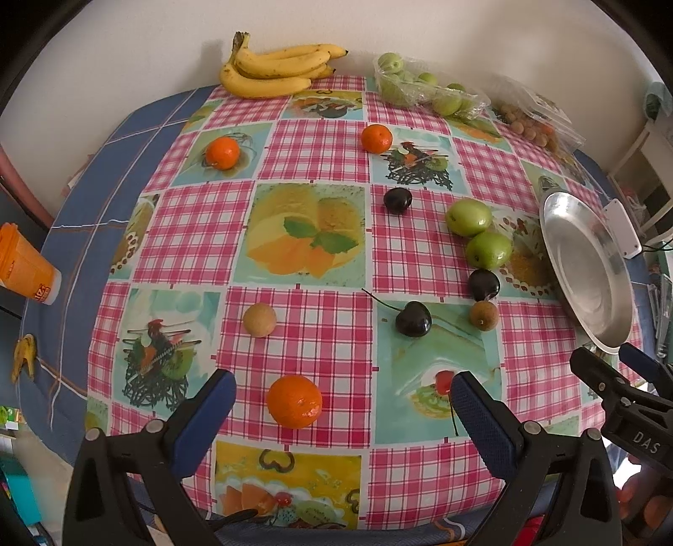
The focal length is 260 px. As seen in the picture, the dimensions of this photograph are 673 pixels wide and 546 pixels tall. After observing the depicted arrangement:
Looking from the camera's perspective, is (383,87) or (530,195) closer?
(530,195)

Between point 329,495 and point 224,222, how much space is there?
262 millimetres

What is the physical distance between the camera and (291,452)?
0.164 metres

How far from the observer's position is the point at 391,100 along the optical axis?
30.7 cm

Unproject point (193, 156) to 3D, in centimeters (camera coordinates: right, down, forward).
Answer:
(-19.9, -18.8, 27.0)

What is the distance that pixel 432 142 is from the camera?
0.290 metres

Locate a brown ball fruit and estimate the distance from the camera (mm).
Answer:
[260, 319], 180 mm

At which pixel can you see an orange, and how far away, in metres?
(295, 401), 0.152 metres

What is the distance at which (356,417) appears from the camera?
177 millimetres

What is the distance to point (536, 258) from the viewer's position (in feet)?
0.778

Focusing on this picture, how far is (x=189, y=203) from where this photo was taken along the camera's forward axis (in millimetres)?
241

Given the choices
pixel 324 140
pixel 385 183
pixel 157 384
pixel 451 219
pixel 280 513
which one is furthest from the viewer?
pixel 324 140

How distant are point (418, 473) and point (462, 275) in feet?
0.580

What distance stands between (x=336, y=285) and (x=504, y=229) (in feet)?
0.673

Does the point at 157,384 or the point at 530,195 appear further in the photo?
the point at 530,195

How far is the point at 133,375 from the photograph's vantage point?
0.569 feet

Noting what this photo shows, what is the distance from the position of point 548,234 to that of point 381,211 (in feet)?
0.754

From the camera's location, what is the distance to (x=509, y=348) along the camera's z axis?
19.9 cm

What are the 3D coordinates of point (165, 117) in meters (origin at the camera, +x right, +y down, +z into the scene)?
(-0.339, -0.345, 0.322)
